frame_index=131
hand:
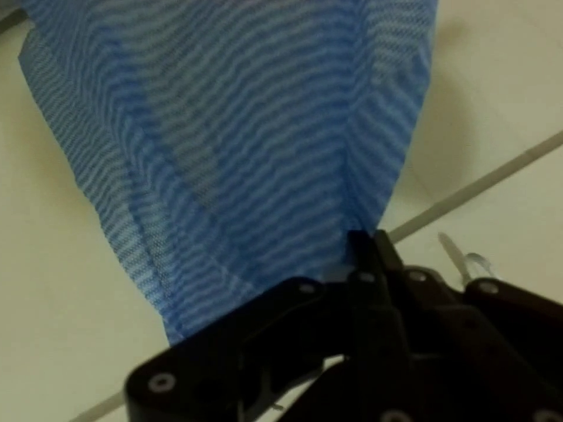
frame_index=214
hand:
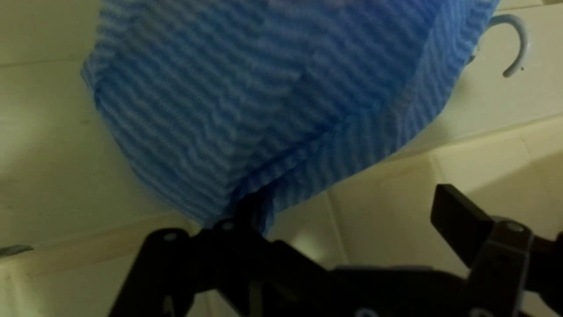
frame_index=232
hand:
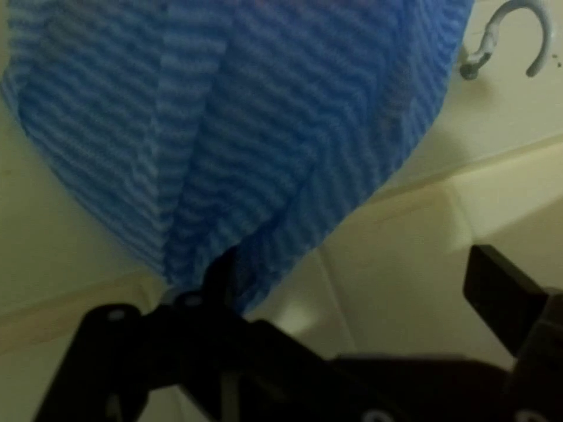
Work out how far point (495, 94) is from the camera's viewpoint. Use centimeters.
24.0cm
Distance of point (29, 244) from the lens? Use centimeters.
16.7cm
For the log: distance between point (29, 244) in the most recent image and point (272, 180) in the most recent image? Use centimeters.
10.1cm
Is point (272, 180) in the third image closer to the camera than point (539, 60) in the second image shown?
Yes
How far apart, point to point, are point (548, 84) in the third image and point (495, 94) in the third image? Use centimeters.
3.6cm
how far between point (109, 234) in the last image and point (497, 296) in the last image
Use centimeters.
14.6cm
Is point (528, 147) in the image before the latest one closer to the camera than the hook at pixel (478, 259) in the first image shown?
Yes
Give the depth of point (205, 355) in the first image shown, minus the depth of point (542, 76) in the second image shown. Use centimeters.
-15.2cm
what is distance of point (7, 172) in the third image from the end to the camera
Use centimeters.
46.5cm
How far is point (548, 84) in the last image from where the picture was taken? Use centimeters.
24.9cm
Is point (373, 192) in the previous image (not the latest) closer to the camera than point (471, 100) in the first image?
Yes
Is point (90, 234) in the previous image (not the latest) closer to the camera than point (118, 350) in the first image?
Yes
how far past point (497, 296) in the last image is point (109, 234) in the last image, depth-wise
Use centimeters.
3.4cm
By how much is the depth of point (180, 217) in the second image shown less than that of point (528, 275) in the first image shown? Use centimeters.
13.2cm
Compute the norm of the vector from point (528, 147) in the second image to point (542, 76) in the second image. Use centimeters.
5.4cm
